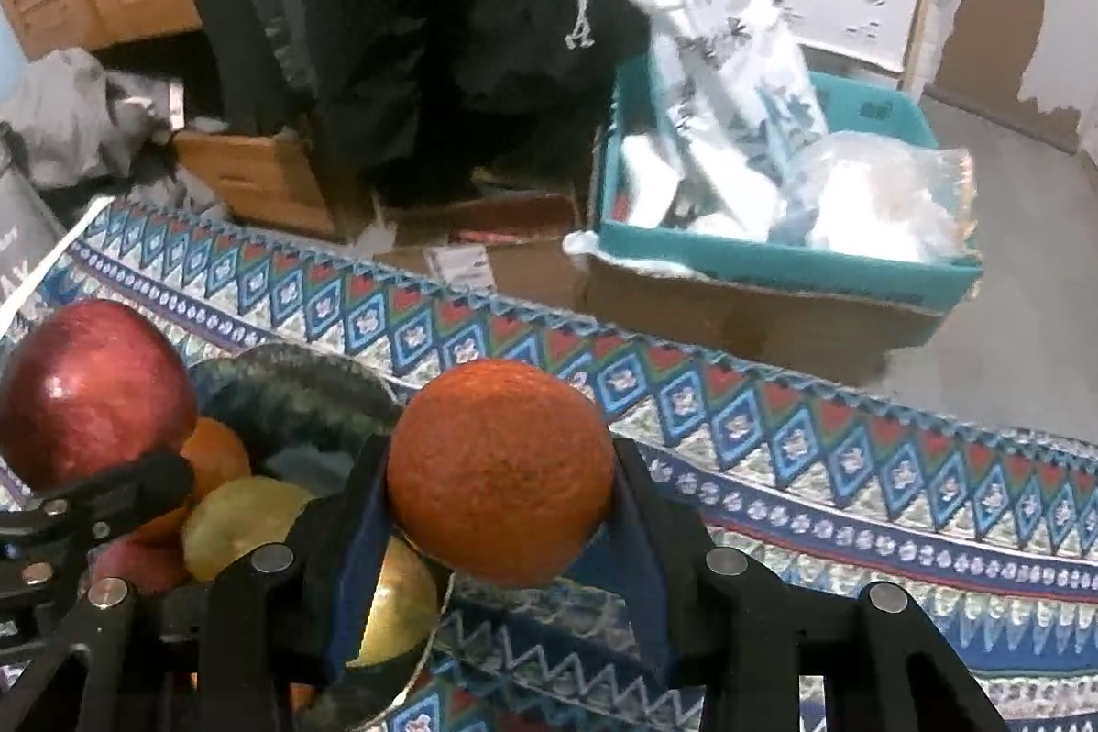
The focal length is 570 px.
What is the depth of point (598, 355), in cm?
31.5
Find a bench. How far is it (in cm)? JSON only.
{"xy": [887, 545], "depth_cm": 23.6}
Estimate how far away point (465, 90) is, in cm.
58.7
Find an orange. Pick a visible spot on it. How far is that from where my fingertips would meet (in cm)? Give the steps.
Where the fingertips would meet: pixel (501, 468), depth ~ 12.9 cm
Orange: pixel (498, 470), depth ~ 8.9 cm
Ahead = object depth - fingertip depth = 8.9 - 12.9 = -4.0 cm
Right of the fingertips ~ -0.1 cm
Down from the fingertips ~ -1.1 cm
Total distance = sqrt(ahead**2 + right**2 + down**2) = sqrt((-4.0)**2 + (-0.1)**2 + (-1.1)**2) = 4.1 cm
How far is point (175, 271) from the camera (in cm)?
42.6
